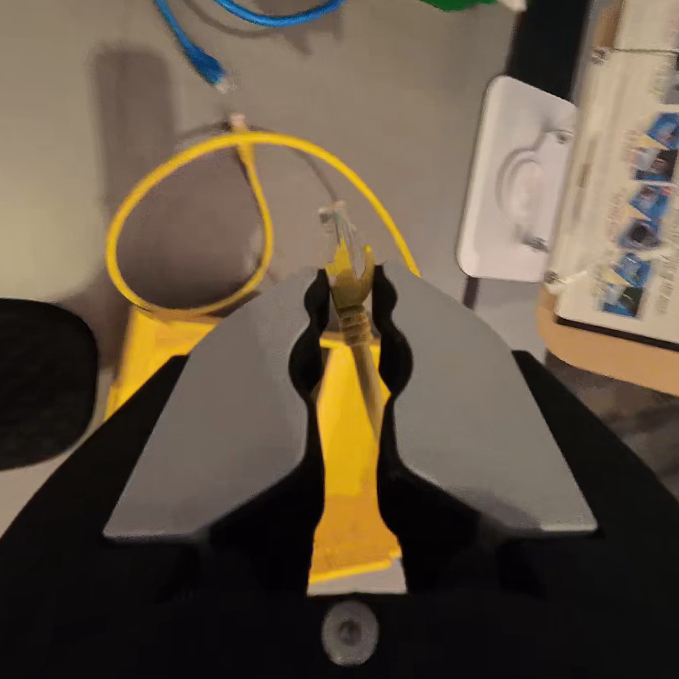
For the white bracket near (515, 182) and the spot at pixel (423, 78), which is farther from the camera?
=> the white bracket near (515, 182)
What depth would a depth sensor at the camera report for the spot at pixel (15, 482) (cm)?
=> roughly 39.1 cm
Estimate depth: the spot at pixel (421, 563). Answer in cm.
=> roughly 57.0 cm
I'm trying to tell which is farther from the camera, the spot at pixel (153, 446) or the spot at pixel (51, 286).
=> the spot at pixel (51, 286)
Estimate, in the real 3D scene, the distance from the spot at pixel (421, 563) to the white bracket near (515, 182). Answer in cm.
=> roughly 45.7 cm
